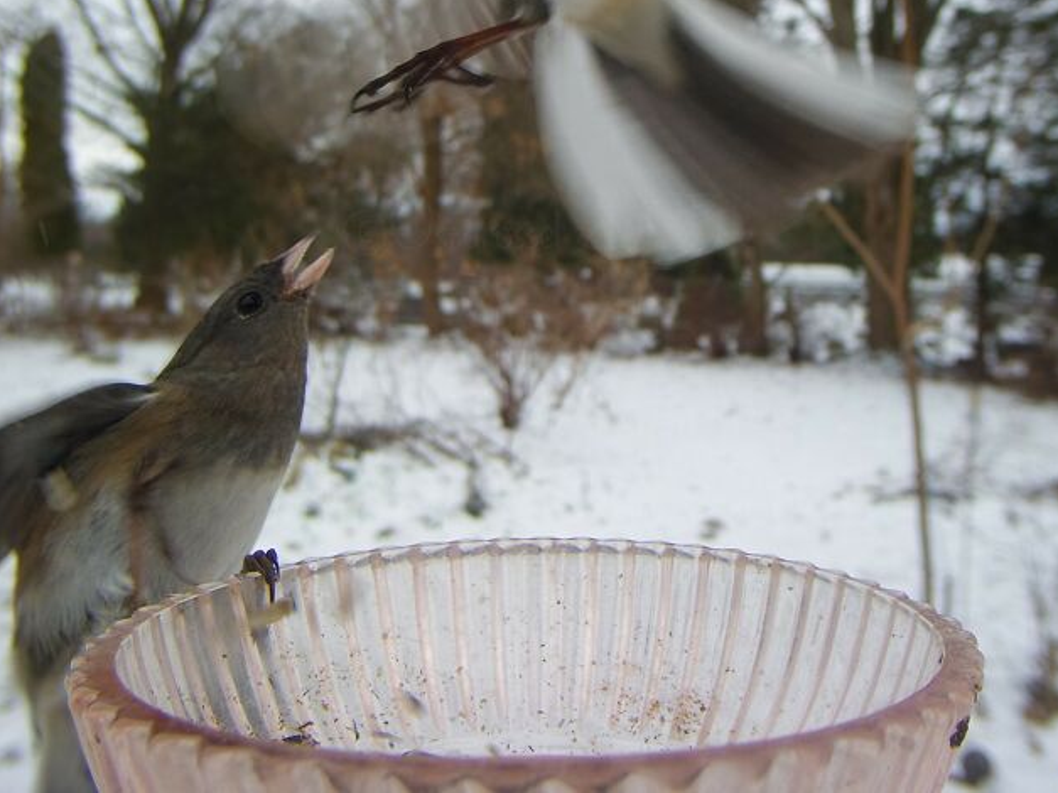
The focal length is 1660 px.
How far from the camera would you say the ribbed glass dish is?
Relative to the camera, the ribbed glass dish sits at a depth of 25.5 centimeters.

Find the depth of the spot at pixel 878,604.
Seen from the camera, the spot at pixel 878,604 lies at a depth of 22.6 centimeters.

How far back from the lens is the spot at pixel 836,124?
Seen from the camera, the spot at pixel 836,124 lies at a depth of 24.8 centimeters.

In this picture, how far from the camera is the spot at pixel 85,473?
The spot at pixel 85,473 appears at a camera distance of 28.3 centimeters.

